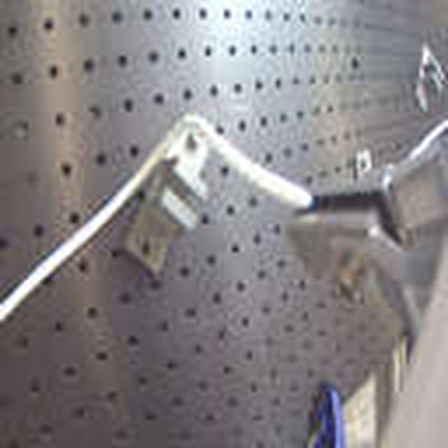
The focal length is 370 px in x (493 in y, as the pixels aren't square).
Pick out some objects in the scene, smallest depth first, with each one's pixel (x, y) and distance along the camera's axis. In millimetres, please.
1. metal bracket: [162, 215]; 247 mm
2. blue plastic clip: [327, 414]; 362 mm
3. metal bracket: [362, 162]; 410 mm
4. metal bracket: [428, 64]; 518 mm

